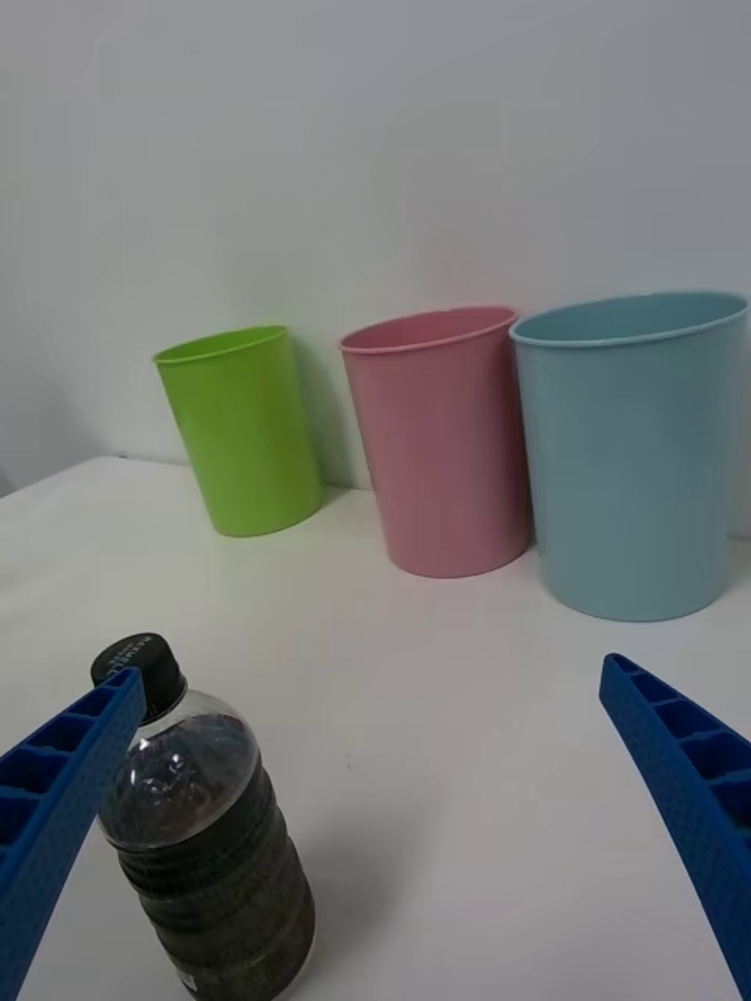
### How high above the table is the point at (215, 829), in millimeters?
112 millimetres.

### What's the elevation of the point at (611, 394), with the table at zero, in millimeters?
184 millimetres.

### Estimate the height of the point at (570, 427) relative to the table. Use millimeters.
160 millimetres.

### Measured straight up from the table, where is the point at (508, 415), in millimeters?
142 millimetres.

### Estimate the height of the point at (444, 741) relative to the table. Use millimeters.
0 millimetres.

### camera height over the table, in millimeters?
312 millimetres.

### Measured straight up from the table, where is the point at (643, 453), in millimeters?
140 millimetres.

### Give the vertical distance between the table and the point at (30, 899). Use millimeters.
231 millimetres.

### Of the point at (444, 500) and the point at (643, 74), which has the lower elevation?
The point at (444, 500).

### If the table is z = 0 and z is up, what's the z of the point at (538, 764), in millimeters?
0 millimetres.

